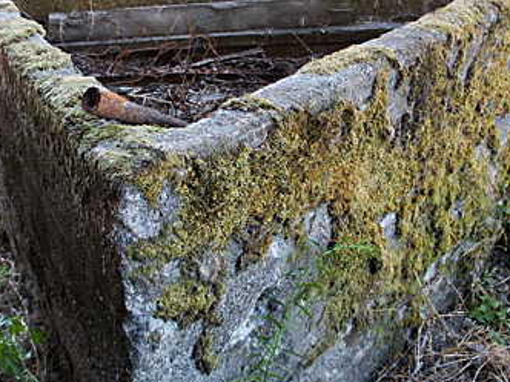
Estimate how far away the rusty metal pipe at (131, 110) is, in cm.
177.7
